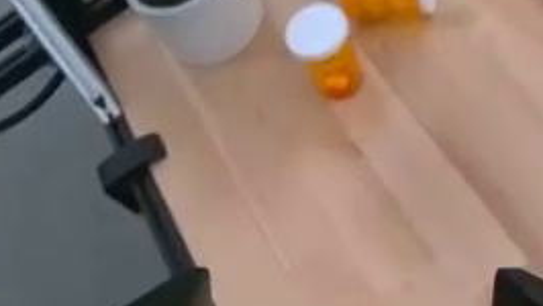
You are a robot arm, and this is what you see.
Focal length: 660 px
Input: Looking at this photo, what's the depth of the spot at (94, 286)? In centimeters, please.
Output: 152.8 centimeters
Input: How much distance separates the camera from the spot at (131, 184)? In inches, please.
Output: 21.8 inches
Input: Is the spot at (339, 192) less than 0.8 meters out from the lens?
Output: yes
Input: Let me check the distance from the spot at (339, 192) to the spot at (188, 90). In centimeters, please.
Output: 17.3 centimeters
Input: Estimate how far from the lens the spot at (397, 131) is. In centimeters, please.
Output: 48.6 centimeters
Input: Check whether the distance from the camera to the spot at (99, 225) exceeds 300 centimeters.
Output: no
